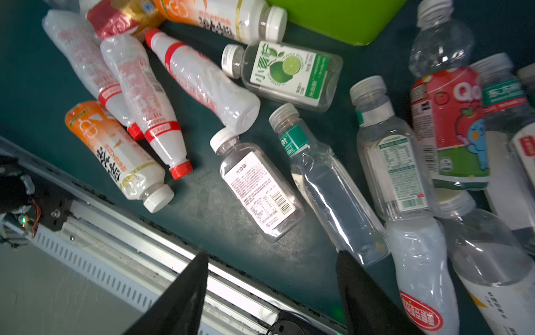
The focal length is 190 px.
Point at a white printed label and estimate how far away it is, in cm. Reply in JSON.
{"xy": [264, 200], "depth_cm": 24.8}
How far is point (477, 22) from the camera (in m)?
0.246
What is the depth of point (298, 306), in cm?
28.6
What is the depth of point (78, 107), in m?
0.280
